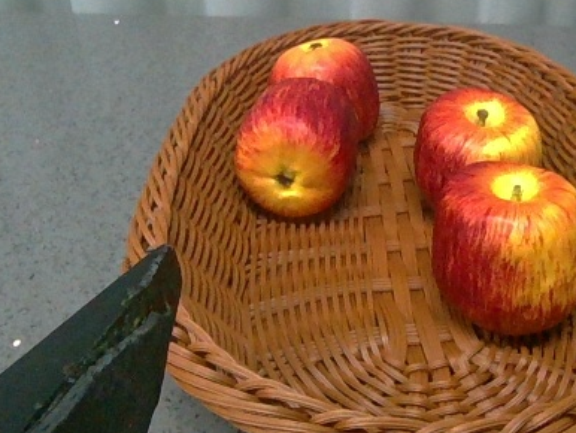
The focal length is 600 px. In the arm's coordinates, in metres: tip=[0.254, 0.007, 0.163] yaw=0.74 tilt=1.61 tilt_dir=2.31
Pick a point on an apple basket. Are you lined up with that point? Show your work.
Apple basket: at (337, 285)
Where the gripper would land if lowered straight down: below the image
Error right in the image: about -0.021 m
Error up in the image: about 0.141 m
Image right, in the arm's axes = (cos(yaw), sin(yaw)) = (cos(0.74), sin(0.74)) = (0.738, 0.674)
Image up, in the arm's axes = (-sin(yaw), cos(yaw)) = (-0.674, 0.738)
Move = error right * image right + error up * image up = -0.021 * (0.738, 0.674) + 0.141 * (-0.674, 0.738) = (-0.111, 0.090) m
New position = tip + move = (0.254, 0.007) + (-0.111, 0.090) = (0.143, 0.097) m
Distance to move = sqrt((-0.111)^2 + 0.090^2) = 0.143 m
Lined up (within 0.02 m)? 0.143 >= 0.02, so no
